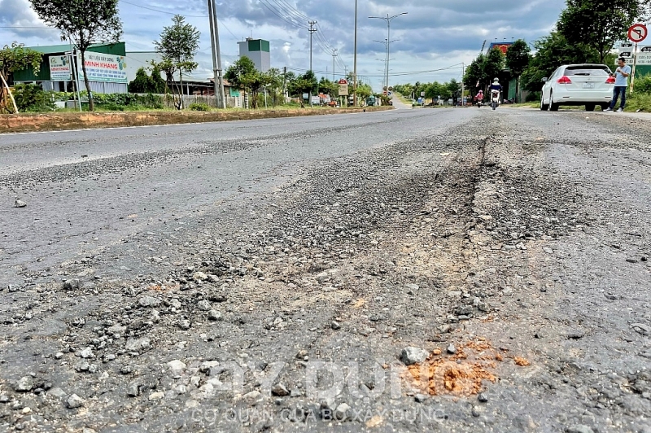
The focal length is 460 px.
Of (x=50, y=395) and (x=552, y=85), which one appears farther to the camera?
(x=552, y=85)

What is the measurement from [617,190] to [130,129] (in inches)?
407

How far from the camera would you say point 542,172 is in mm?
3932

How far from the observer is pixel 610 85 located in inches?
543

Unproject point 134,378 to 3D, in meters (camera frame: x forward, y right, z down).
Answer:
(1.35, -0.56, 0.48)

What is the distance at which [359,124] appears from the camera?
11.3 m

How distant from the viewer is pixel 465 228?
258 cm

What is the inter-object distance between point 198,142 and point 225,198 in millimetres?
4117

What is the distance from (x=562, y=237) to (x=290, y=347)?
1633mm

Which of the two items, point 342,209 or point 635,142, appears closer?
point 342,209

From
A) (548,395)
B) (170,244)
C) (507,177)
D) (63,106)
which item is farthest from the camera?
(63,106)

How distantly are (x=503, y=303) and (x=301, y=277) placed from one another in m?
0.86

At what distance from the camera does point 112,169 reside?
15.4 feet

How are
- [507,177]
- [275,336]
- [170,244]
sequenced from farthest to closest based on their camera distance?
1. [507,177]
2. [170,244]
3. [275,336]

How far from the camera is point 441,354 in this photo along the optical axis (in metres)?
1.42

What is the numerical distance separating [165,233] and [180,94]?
22.9 metres

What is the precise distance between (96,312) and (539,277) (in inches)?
69.5

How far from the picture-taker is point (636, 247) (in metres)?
2.20

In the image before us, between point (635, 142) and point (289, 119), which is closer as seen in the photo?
point (635, 142)

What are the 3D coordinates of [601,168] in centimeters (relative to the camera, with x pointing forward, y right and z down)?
(406, 244, -42)

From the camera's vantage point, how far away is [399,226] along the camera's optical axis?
2.77 meters

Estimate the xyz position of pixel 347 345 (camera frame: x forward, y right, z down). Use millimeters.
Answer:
(1493, 70, 419)

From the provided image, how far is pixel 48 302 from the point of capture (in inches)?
71.7
